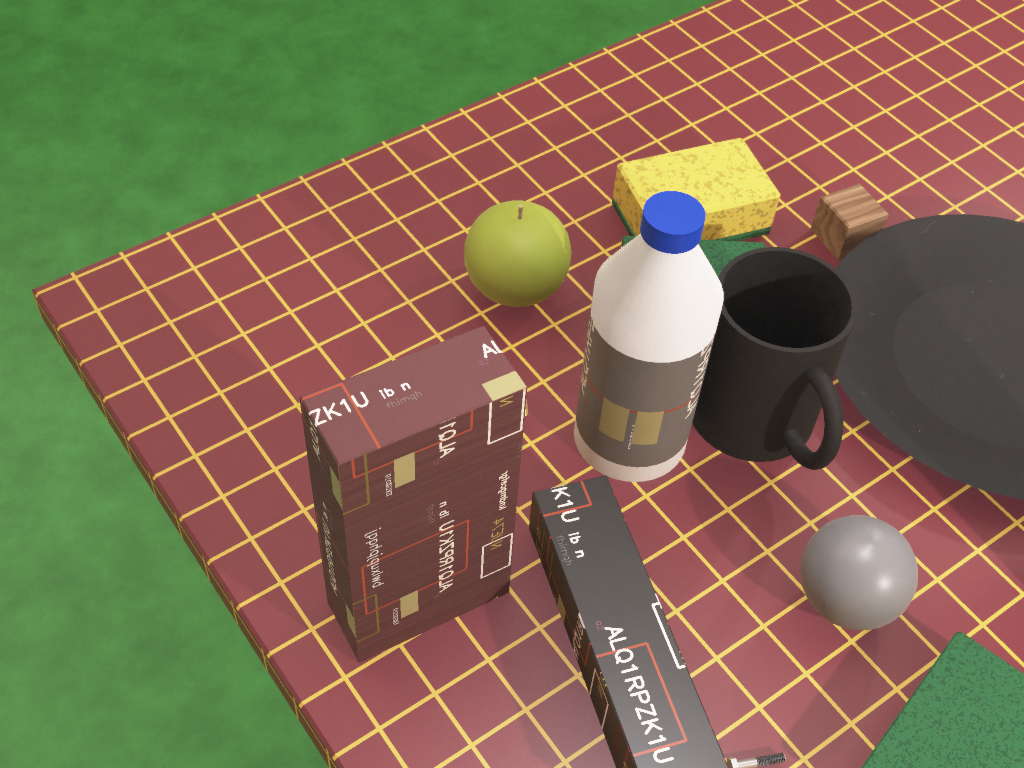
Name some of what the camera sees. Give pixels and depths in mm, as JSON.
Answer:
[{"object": "bottle", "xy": [648, 344], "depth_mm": 647}, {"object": "cube", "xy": [847, 219], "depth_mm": 838}]

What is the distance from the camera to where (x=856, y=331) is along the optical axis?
80.4cm

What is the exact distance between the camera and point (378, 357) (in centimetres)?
79.0

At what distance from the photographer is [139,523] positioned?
1.481 metres

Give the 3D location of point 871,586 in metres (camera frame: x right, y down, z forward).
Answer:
(0.180, 0.101, 0.647)

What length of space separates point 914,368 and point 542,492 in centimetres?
26.6

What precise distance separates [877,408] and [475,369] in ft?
1.021

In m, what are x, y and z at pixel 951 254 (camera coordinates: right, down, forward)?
(0.290, -0.086, 0.852)

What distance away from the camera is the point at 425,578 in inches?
24.92

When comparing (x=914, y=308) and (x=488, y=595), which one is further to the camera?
(x=914, y=308)

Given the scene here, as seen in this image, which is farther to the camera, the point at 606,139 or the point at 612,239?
the point at 606,139

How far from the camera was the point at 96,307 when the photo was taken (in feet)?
2.640

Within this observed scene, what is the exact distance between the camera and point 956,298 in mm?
837

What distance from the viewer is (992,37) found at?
1020mm

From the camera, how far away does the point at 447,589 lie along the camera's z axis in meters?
0.654

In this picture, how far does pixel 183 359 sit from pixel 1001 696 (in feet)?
1.621

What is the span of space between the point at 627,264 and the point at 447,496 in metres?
0.151
